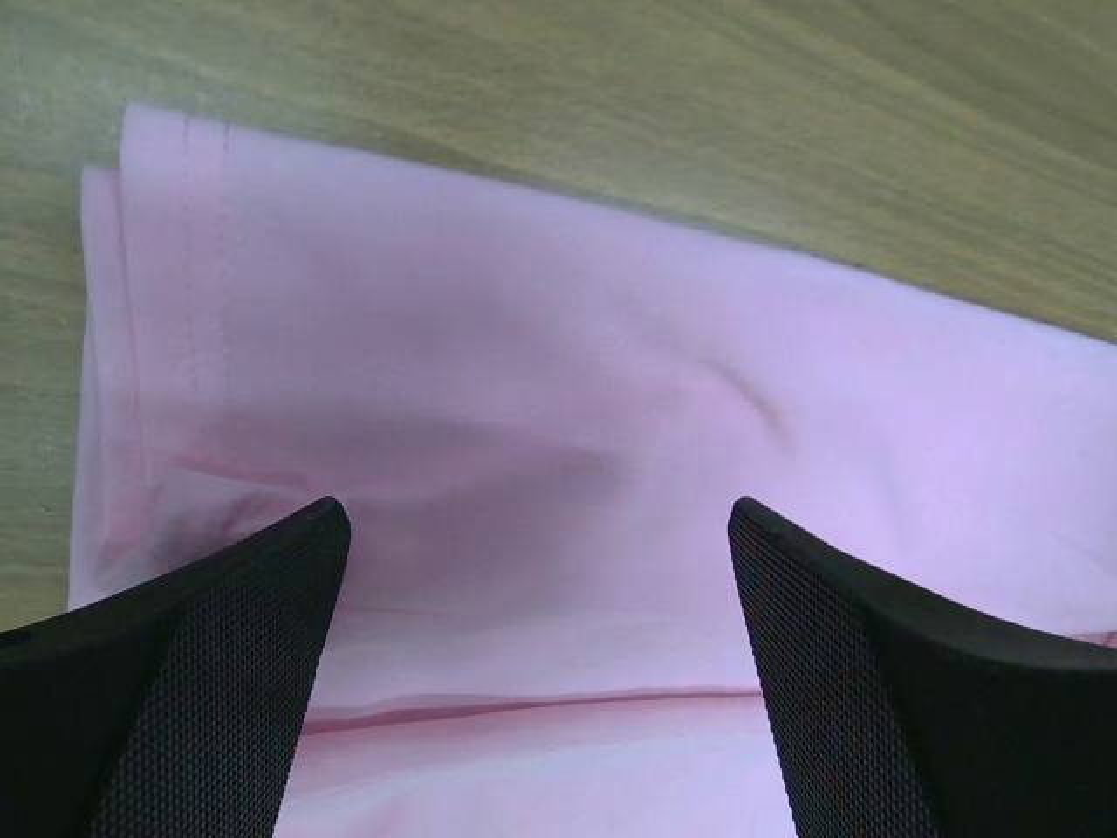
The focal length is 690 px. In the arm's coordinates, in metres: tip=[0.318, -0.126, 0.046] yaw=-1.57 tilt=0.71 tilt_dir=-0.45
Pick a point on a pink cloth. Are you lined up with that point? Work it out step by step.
Pink cloth: at (536, 384)
Where the gripper would land if lowered vertically: (496, 472)
Error right in the image ≈ 0.010 m
Error up in the image ≈ 0.023 m
Image right, in the arm's axes = (cos(yaw), sin(yaw)) = (cos(-1.57), sin(-1.57)) = (0.001, -1.000)
Image up, in the arm's axes = (-sin(yaw), cos(yaw)) = (1.000, 0.001)
Move = error right · image right + error up · image up = 0.010 · (0.001, -1.000) + 0.023 · (1.000, 0.001) = (0.023, -0.010) m
New position = tip + move = (0.318, -0.126) + (0.023, -0.010) = (0.341, -0.136) m
Length of the move = √(0.023² + (-0.010)²) = 0.025 m
Lined up (within 0.02 m)? 0.025 ≥ 0.02, so no
